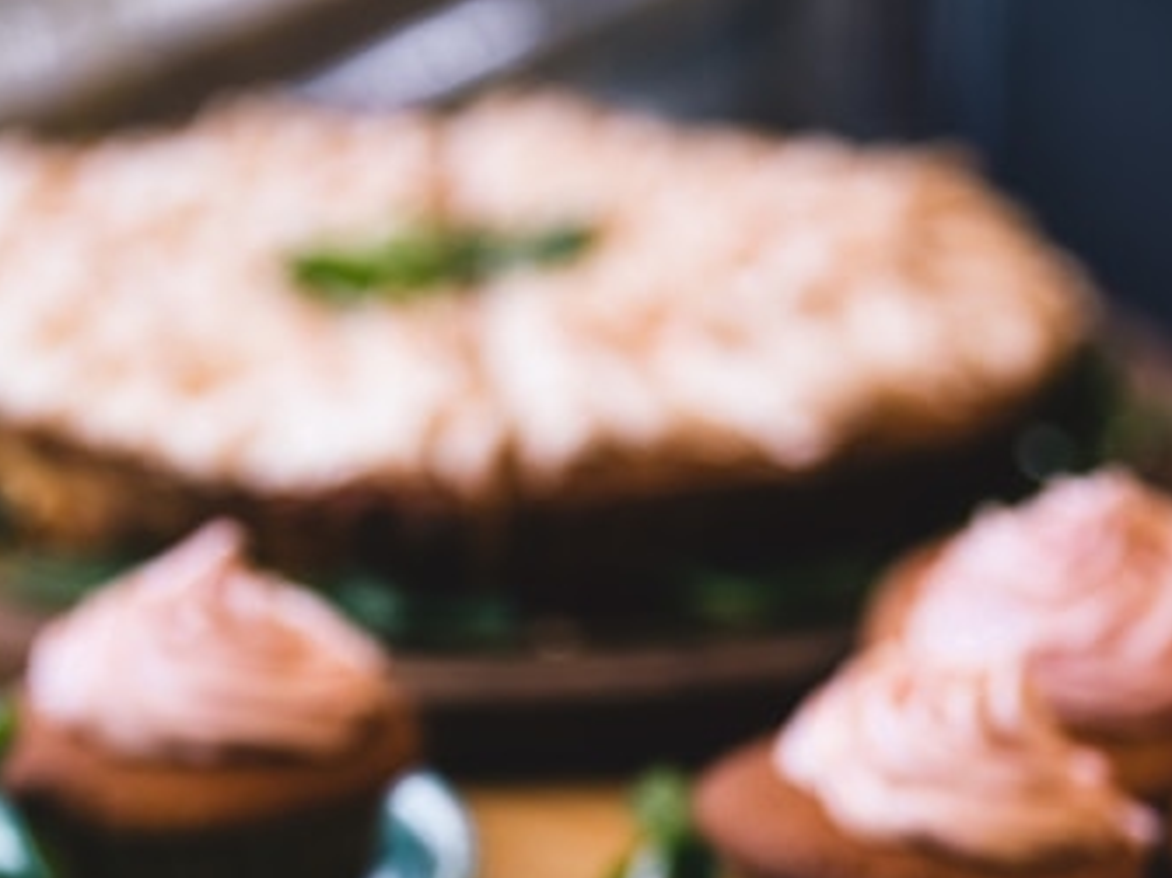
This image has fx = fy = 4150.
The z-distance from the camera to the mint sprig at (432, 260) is 37.9 inches.
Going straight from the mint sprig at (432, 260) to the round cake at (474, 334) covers 1.8 inches.
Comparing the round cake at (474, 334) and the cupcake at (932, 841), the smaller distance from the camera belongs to the cupcake.
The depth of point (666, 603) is 32.7 inches.
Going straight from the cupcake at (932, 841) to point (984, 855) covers 0.3 inches.
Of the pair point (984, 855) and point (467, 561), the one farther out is point (467, 561).
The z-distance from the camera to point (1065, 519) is 27.9 inches.
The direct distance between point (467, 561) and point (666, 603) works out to 1.6 inches.
